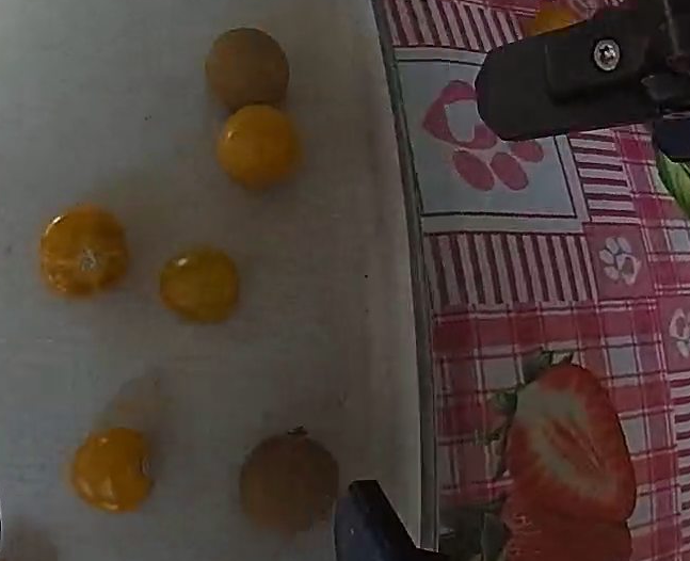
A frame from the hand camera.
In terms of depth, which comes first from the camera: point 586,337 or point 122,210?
Point 122,210 is closest.

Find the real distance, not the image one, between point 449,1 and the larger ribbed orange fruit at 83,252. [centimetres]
Approximately 17.8 cm.

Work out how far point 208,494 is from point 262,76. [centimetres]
Best guess: 12.1 cm.

